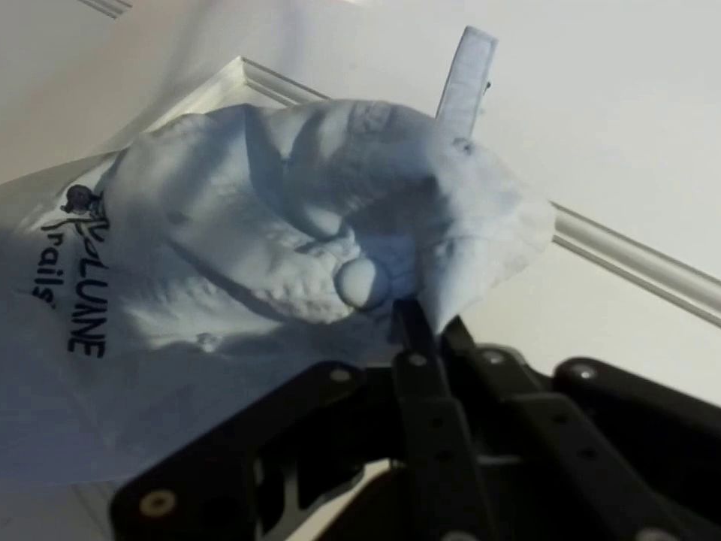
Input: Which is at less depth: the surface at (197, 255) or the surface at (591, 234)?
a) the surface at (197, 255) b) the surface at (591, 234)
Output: a) the surface at (197, 255)
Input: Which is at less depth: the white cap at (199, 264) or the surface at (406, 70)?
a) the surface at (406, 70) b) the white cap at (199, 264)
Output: b) the white cap at (199, 264)
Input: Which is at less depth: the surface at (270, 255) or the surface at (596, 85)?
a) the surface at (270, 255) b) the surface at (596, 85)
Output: a) the surface at (270, 255)
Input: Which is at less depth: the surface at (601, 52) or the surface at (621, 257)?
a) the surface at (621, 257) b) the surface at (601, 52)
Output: a) the surface at (621, 257)
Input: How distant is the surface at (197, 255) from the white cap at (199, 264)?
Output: 0.003 metres
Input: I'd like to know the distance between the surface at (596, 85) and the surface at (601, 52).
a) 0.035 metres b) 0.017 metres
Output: a) 0.035 metres
